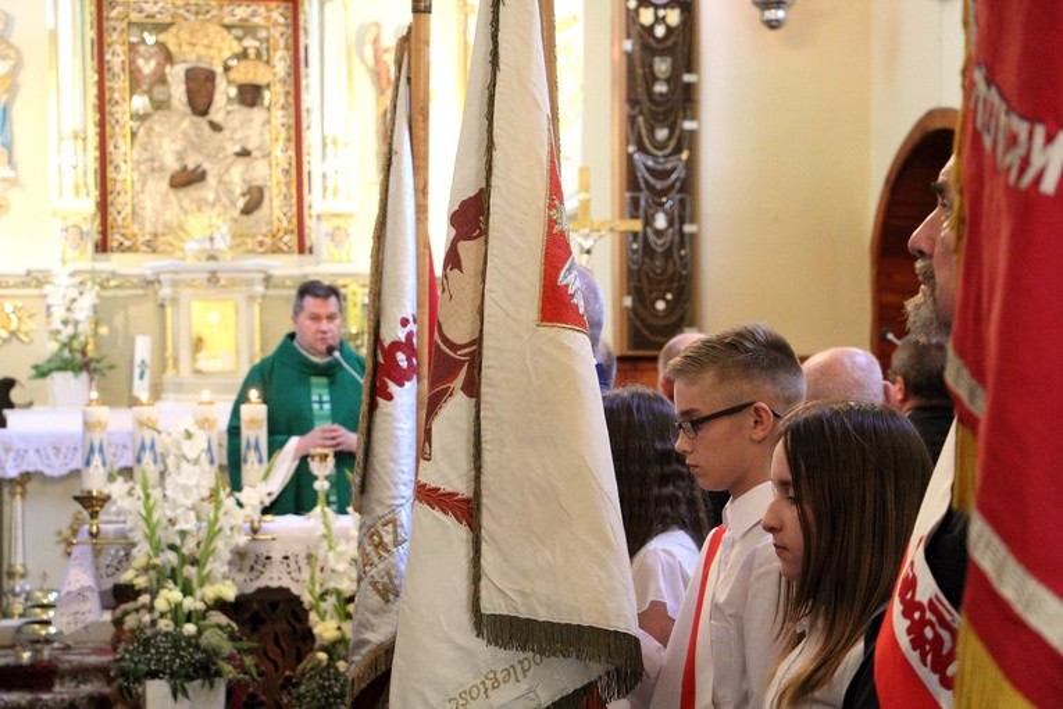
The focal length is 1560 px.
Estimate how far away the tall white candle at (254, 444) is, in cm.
535.5
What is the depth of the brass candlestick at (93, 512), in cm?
523.0
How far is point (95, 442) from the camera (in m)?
5.277
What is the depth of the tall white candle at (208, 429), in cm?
518.0
